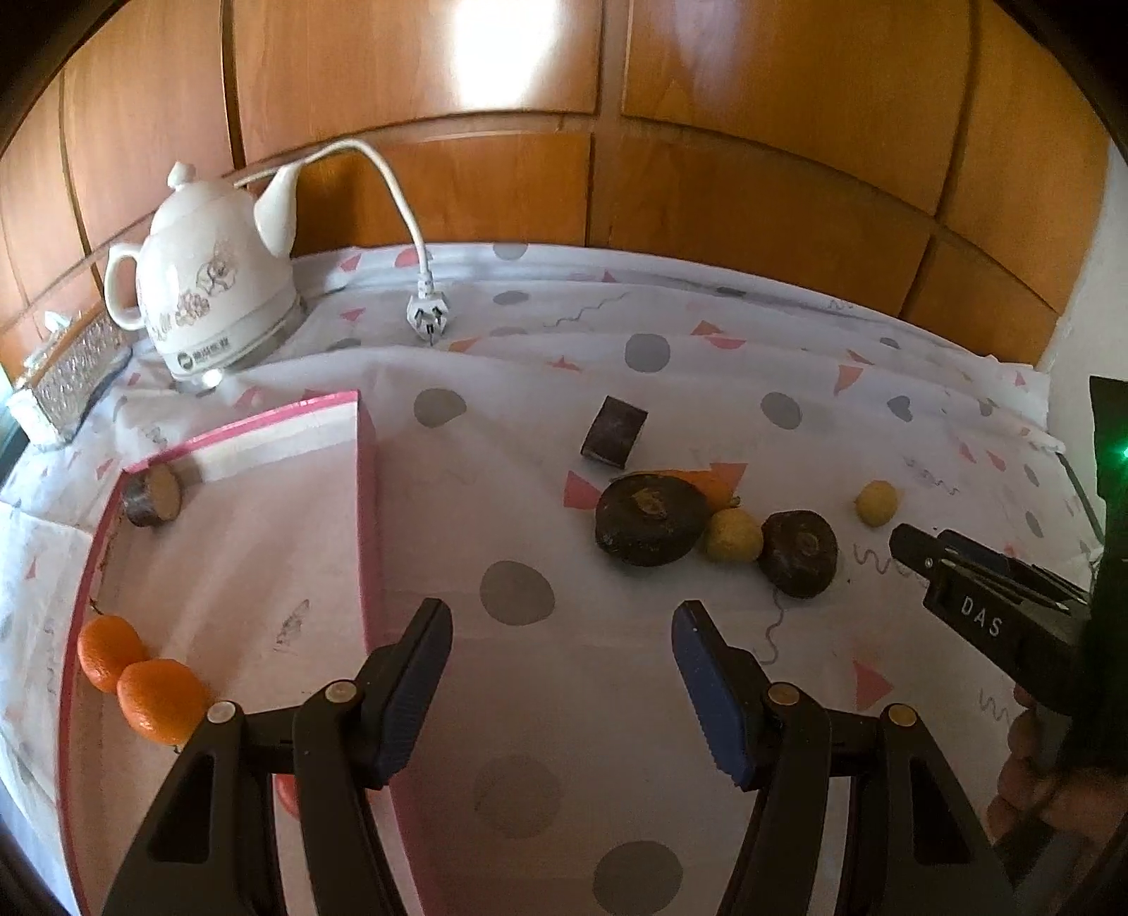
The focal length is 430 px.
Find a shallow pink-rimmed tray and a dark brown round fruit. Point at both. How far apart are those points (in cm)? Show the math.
Shallow pink-rimmed tray: pixel (260, 586), depth ≈ 15.9 cm
Dark brown round fruit: pixel (652, 520), depth ≈ 17.0 cm
Gap in the image plane ≈ 17.6 cm
Depth gap = 17.0 - 15.9 = 1.1 cm
Total distance = sqrt(gap in the image plane^2 + depth gap^2) = sqrt(17.6^2 + 1.1^2) = 17.6 cm
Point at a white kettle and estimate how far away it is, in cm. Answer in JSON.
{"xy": [217, 291], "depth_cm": 22.3}
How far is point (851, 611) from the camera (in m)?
0.172
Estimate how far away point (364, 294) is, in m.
0.344
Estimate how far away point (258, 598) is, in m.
0.156
